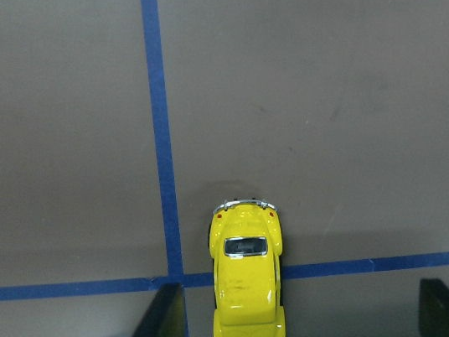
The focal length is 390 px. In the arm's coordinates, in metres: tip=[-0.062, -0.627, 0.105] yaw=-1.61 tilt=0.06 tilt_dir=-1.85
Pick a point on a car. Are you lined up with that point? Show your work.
Car: at (245, 232)
Spot straight below the gripper: (281, 225)
Offset right in the picture ≈ -0.024 m
Offset up in the picture ≈ -0.001 m
Picture right, in the arm's axes = (cos(yaw), sin(yaw)) = (cos(-1.61), sin(-1.61)) = (-0.039, -0.999)
Picture up, in the arm's axes = (-sin(yaw), cos(yaw)) = (0.999, -0.039)
Move = offset right * picture right + offset up * picture up = -0.024 * (-0.039, -0.999) + (-0.001) * (0.999, -0.039) = (0.000, 0.024) m
Target = tip + move = (-0.062, -0.627) + (0.000, 0.024) = (-0.062, -0.603) m
Length of the move = sqrt(0.000^2 + 0.024^2) = 0.024 m
Lined up (within 0.02 m)? 0.024 >= 0.02, so no
